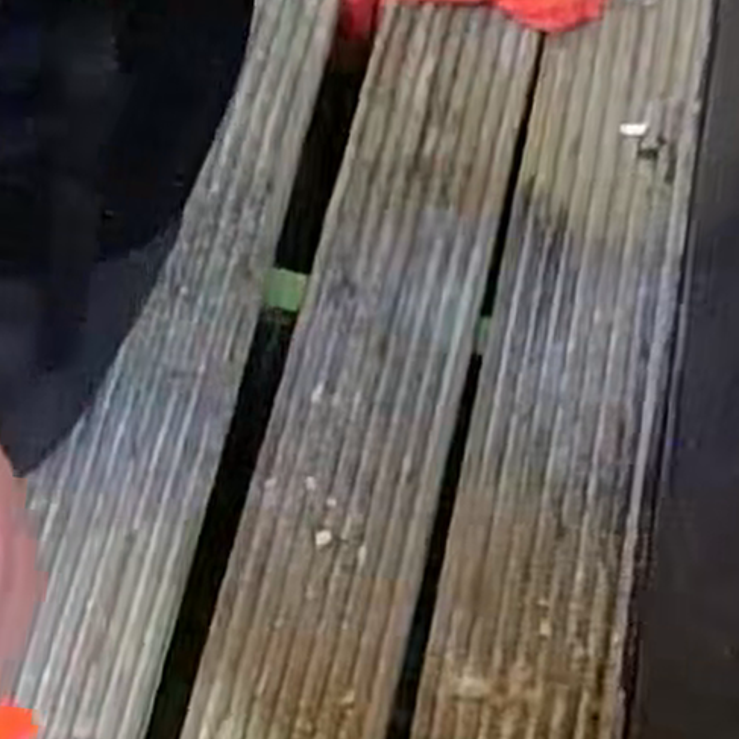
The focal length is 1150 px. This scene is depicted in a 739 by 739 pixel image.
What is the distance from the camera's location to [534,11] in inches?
42.08

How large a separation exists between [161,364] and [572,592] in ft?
1.151

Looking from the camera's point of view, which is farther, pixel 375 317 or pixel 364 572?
pixel 375 317

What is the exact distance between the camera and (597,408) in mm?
902

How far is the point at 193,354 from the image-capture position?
0.906 metres

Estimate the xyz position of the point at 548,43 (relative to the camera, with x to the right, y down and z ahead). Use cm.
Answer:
(15.0, -27.8, 106.2)

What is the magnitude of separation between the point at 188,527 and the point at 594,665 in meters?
0.304

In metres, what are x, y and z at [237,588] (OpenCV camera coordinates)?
(-0.096, 0.160, 0.829)

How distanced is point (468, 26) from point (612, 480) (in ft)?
1.420

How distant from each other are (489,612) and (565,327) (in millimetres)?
241

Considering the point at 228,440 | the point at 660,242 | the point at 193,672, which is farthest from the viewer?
the point at 660,242

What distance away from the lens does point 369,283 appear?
943mm

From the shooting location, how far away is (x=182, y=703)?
791 millimetres

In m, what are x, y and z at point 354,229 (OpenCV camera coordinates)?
(-0.014, -0.112, 0.963)

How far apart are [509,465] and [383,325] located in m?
0.150

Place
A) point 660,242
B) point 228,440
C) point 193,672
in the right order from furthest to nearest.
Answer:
point 660,242, point 228,440, point 193,672

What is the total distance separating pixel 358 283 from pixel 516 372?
14.3 cm

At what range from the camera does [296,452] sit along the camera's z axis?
87.5 cm

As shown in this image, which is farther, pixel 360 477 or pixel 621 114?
pixel 621 114

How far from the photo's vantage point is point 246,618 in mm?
819

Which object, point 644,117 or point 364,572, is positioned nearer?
point 364,572

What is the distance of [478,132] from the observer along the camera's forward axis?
1.023 m

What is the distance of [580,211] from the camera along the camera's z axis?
3.238ft
